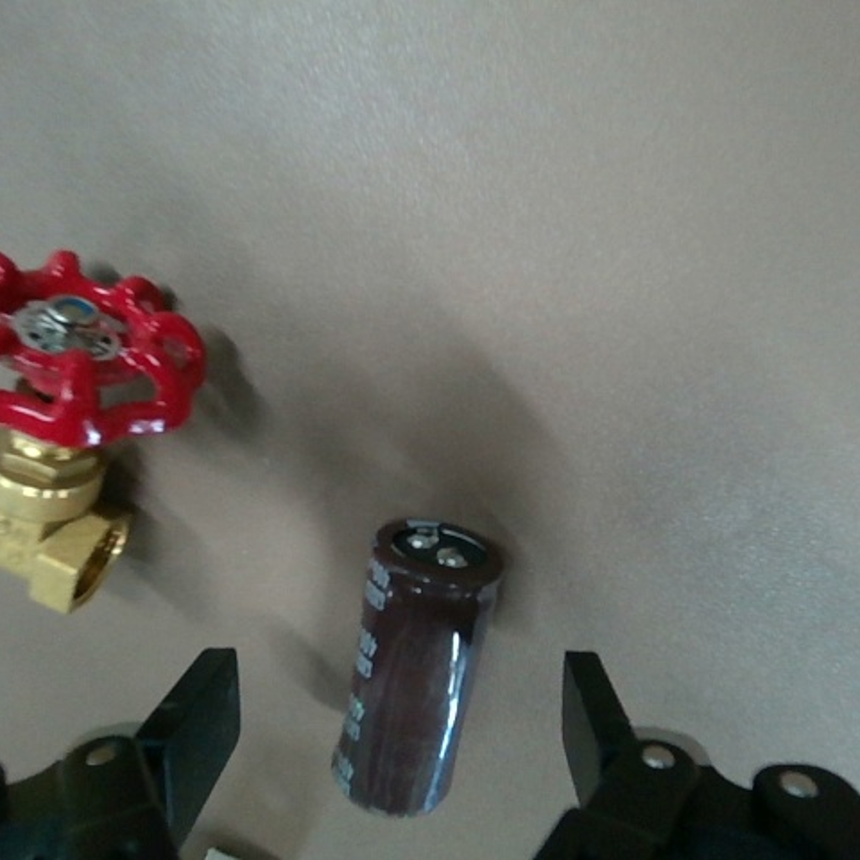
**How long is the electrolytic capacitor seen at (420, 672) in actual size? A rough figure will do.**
68 mm

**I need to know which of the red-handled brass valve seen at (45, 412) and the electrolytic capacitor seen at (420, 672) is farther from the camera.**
The electrolytic capacitor

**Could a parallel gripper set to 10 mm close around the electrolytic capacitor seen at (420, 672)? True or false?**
False

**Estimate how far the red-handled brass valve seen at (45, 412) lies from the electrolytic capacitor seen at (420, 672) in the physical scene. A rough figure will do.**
89 mm

